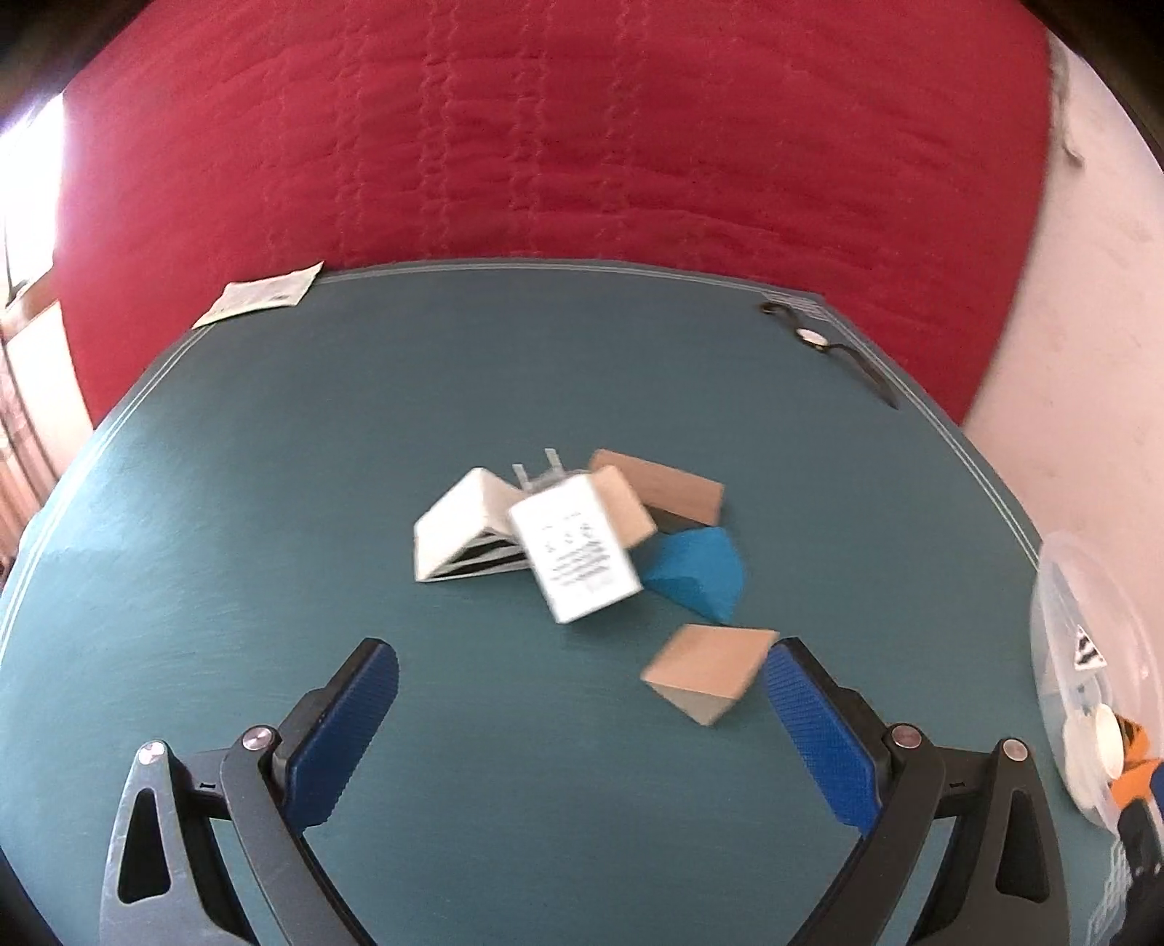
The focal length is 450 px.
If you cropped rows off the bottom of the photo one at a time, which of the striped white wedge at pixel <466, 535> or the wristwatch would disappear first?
the striped white wedge
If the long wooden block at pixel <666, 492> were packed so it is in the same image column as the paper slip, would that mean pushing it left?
yes
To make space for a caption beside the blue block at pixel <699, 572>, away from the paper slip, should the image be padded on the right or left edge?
right
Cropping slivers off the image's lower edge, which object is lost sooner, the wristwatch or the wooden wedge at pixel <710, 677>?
the wooden wedge
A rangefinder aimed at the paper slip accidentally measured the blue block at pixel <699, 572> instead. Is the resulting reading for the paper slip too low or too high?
too low
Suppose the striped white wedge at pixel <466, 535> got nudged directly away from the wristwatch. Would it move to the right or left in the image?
left
